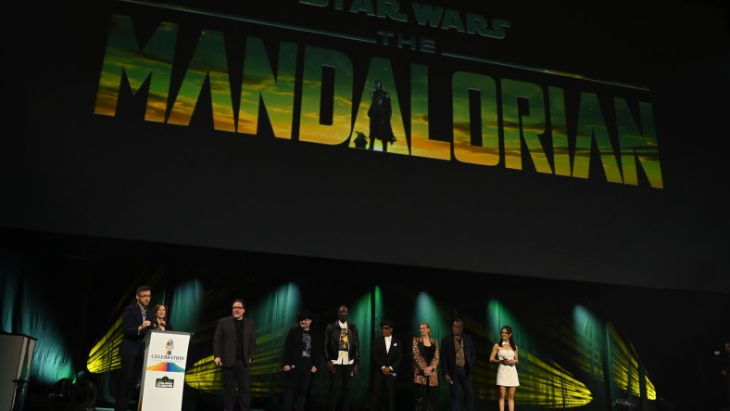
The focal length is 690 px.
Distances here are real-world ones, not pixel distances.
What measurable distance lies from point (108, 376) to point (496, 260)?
4717 mm

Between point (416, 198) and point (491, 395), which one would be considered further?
point (491, 395)

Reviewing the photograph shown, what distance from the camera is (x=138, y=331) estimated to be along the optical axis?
5944 millimetres

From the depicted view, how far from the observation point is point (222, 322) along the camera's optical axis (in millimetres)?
6857

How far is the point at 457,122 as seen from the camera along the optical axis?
828cm

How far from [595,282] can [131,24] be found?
6.03 metres

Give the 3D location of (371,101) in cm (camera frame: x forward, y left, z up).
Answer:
(800, -7, 121)

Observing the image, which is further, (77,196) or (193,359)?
(193,359)

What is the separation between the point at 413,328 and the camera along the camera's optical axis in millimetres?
9047

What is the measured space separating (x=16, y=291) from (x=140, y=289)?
103 inches

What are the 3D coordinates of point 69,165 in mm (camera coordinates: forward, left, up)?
(6870, 2970, 400)

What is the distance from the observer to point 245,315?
848cm

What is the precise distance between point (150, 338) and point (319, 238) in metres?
2.37

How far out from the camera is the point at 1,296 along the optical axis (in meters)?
7.65

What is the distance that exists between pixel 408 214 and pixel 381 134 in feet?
3.24

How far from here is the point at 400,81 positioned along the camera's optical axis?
26.9ft

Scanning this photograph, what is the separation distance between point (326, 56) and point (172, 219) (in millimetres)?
2623

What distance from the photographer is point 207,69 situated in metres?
7.60

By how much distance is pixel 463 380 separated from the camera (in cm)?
782

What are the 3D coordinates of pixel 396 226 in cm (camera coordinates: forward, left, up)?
(767, -35, -24)
